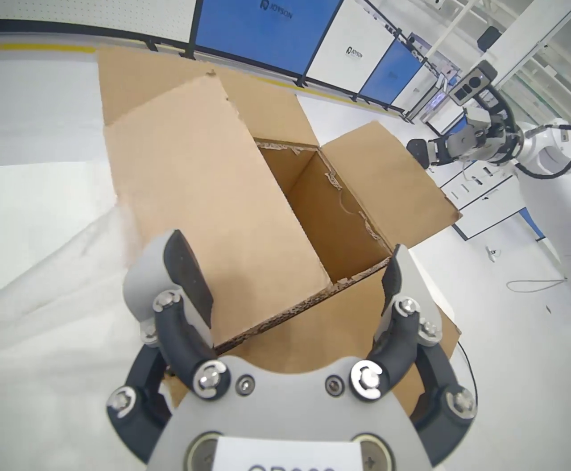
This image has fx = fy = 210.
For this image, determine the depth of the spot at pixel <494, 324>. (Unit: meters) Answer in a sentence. I'd estimate 1.77m.
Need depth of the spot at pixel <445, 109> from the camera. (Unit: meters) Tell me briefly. Depth: 4.39m.
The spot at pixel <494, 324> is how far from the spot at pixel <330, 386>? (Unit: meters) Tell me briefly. Looks like 2.61m.
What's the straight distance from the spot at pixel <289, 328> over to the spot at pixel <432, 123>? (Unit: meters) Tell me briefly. Straight line: 6.14m.
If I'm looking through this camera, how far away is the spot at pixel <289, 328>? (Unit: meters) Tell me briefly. 0.17m from the camera.
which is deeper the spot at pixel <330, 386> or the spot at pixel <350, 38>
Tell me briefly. The spot at pixel <350, 38>.
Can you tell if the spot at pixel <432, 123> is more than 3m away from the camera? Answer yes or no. Yes.
